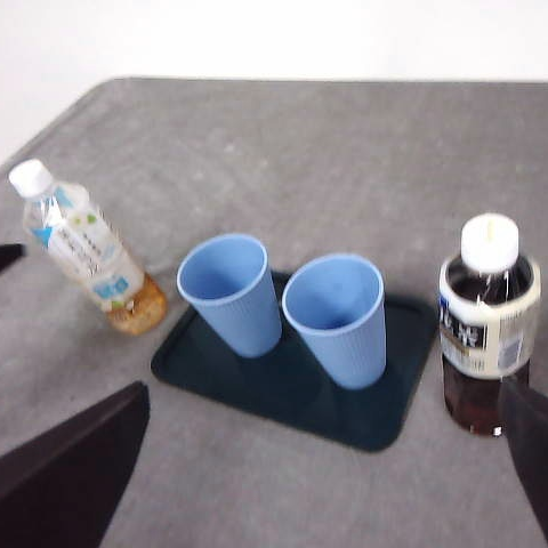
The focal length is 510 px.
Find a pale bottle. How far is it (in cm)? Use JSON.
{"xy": [88, 251], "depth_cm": 47.4}
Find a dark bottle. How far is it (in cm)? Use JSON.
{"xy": [485, 320], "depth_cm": 30.1}
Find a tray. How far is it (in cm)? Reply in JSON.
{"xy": [292, 383], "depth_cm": 48.3}
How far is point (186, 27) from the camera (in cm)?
87.8
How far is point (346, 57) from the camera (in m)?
0.808
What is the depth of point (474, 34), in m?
0.710
